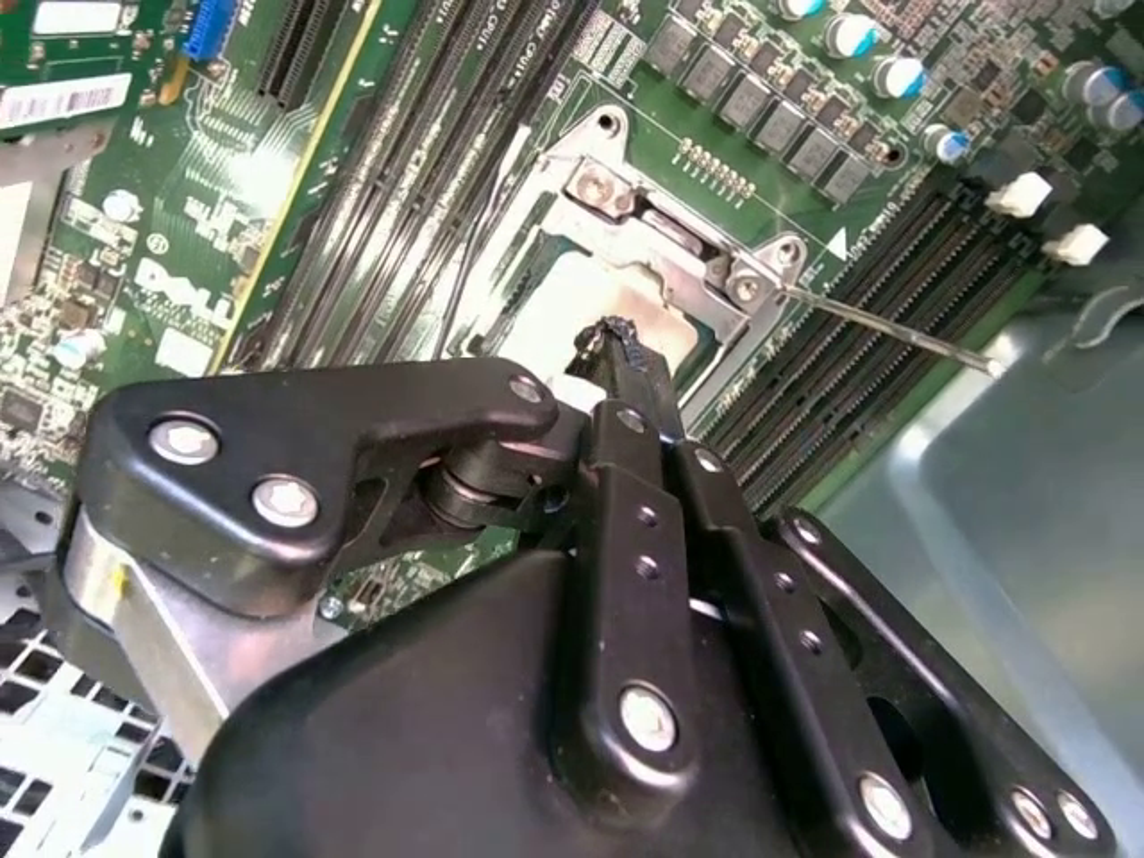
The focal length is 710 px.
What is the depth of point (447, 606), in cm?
7.6
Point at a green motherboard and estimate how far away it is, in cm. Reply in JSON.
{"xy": [328, 183], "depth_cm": 16.4}
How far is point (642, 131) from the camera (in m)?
0.169
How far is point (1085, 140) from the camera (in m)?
0.168
